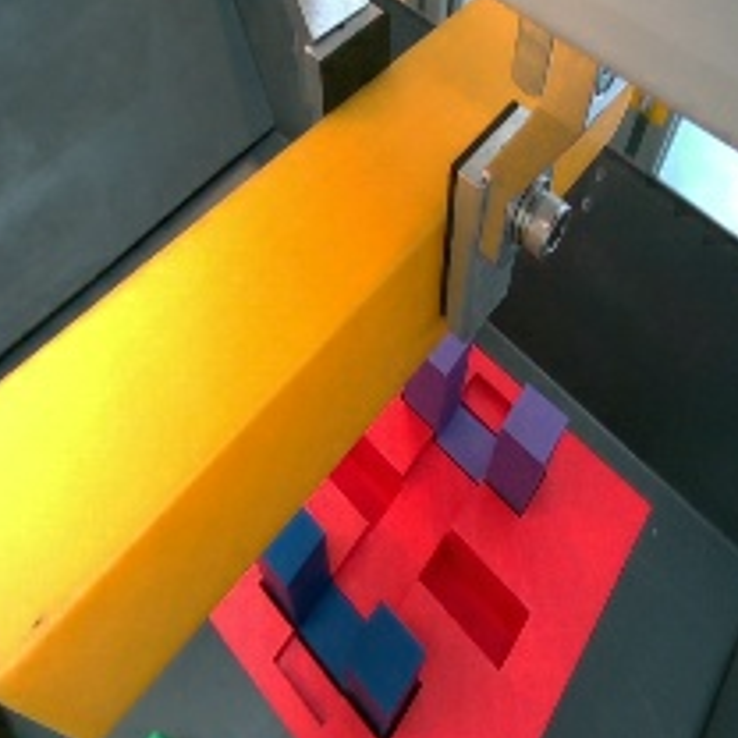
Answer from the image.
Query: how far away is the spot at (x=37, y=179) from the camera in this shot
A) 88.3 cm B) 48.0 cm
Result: B
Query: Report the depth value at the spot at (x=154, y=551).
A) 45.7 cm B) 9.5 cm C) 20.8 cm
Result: B
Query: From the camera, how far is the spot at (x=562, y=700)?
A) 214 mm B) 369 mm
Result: B
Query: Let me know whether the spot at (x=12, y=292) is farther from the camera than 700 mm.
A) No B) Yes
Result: A
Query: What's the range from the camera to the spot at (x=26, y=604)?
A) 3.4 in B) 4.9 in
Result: A
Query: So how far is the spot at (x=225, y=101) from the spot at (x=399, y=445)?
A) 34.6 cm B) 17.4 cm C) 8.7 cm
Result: A
